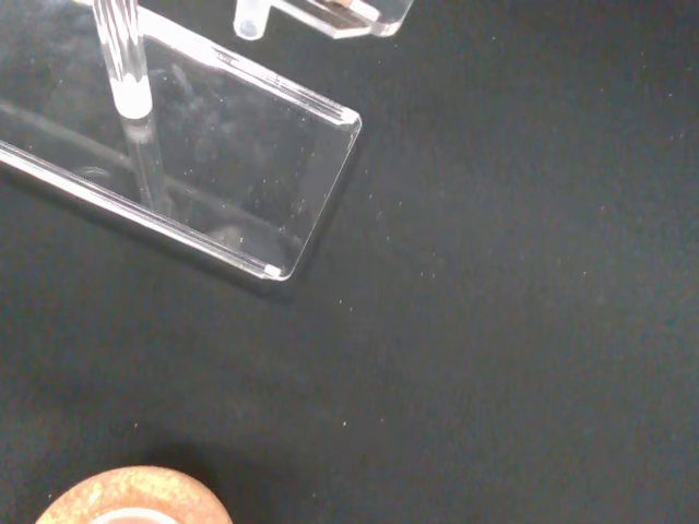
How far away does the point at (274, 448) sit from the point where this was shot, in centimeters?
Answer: 28 centimeters
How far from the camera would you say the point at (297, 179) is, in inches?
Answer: 13 inches
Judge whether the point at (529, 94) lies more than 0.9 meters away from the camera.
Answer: No
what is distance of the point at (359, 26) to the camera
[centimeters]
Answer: 15 centimeters
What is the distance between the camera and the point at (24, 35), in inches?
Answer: 12 inches
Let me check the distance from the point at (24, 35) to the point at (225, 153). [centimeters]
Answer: 11 centimeters
